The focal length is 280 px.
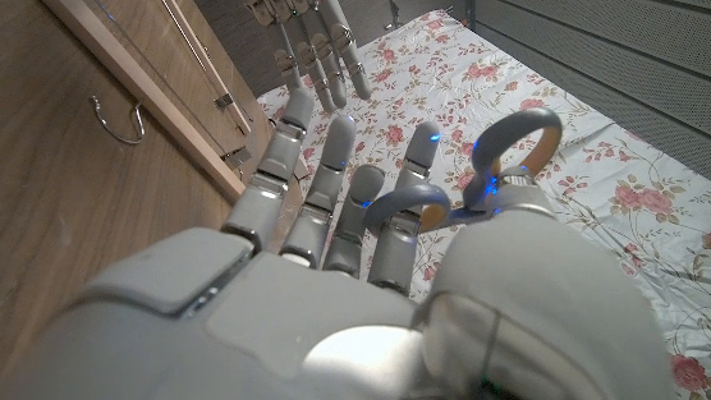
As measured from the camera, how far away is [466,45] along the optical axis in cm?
106.4

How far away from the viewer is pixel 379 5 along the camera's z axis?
2.01 meters

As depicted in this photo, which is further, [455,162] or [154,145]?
[455,162]

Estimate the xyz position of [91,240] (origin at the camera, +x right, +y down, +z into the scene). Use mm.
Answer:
(-177, 26, 200)

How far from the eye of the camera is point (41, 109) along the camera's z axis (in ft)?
0.69

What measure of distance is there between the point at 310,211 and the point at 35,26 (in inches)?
11.49

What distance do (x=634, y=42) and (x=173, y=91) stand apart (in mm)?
1797

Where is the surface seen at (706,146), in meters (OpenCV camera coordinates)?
(1.474, -0.207, 1.121)

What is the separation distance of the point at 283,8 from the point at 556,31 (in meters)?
1.93

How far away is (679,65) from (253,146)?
5.474ft

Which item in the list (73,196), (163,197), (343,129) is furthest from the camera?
(163,197)

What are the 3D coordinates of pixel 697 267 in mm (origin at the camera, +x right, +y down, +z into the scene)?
(639, 117, 497)

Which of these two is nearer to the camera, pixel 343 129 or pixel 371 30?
pixel 343 129

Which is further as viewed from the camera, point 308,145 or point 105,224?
point 308,145

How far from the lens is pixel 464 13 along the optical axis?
2189mm

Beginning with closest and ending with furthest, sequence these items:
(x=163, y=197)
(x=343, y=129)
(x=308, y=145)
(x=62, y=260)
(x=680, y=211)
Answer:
(x=343, y=129) < (x=62, y=260) < (x=163, y=197) < (x=680, y=211) < (x=308, y=145)

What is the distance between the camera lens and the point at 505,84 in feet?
2.94

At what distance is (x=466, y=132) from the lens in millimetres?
845

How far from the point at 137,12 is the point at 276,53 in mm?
269

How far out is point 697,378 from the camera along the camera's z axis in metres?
0.41

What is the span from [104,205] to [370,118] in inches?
34.38

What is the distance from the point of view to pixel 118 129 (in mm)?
273

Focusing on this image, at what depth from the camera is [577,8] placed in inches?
55.88
